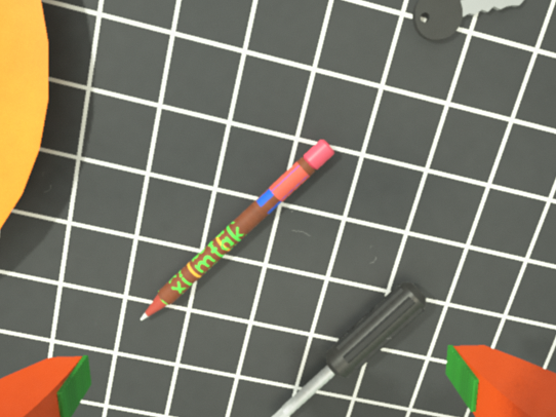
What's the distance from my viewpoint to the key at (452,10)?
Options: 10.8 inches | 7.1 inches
7.1 inches
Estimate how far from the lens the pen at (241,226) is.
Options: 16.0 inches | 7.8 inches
7.8 inches
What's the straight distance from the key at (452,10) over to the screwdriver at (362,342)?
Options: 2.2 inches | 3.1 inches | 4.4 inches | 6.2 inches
6.2 inches
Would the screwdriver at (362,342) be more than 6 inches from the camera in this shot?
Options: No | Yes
Yes
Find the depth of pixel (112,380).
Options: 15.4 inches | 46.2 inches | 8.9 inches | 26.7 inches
8.9 inches
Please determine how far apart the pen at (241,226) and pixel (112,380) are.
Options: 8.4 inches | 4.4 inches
4.4 inches
